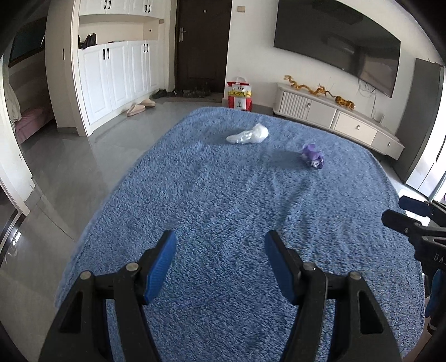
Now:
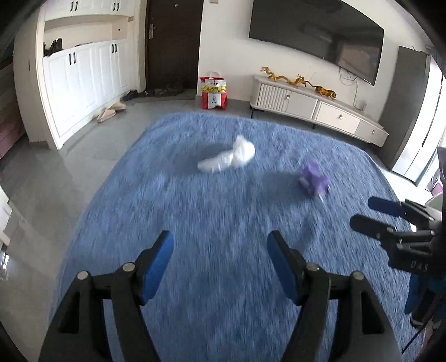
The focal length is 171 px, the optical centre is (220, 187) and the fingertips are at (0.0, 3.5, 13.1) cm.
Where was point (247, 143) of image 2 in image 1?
[263, 128]
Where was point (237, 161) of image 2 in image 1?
[255, 138]
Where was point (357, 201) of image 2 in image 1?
[351, 179]
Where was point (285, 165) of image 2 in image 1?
[292, 147]
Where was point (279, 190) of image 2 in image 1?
[284, 160]
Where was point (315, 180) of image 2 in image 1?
[312, 154]
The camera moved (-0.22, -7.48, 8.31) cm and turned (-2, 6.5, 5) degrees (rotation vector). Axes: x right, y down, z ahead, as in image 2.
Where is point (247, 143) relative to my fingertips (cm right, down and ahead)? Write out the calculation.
In image 1: (263, 128)
Lens distortion: too large to triangulate
Depth by eye ~ 25.0 cm
Right of the camera ~ 4.0 cm
Down from the camera ~ -6.6 cm
From the fingertips = (right, down, depth) - fingertips = (4.0, -6.6, 25.0) - (0.0, 3.5, 13.1) = (4.0, -10.1, 11.9) cm
Between the fingers? no
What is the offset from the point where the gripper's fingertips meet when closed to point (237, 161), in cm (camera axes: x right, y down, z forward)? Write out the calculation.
In image 1: (255, 138)
Lens distortion: too large to triangulate
Depth by eye ~ 23.0 cm
Right of the camera = (x - centre x) * depth / focal length = (237 - 220) * 23.0 / 171 = 2.3 cm
Down from the camera = (y - centre y) * depth / focal length = (161 - 187) * 23.0 / 171 = -3.5 cm
From the fingertips = (right, down, depth) - fingertips = (2.3, -3.5, 23.0) - (0.0, 3.5, 13.1) = (2.3, -7.0, 9.9) cm
Between the fingers? no
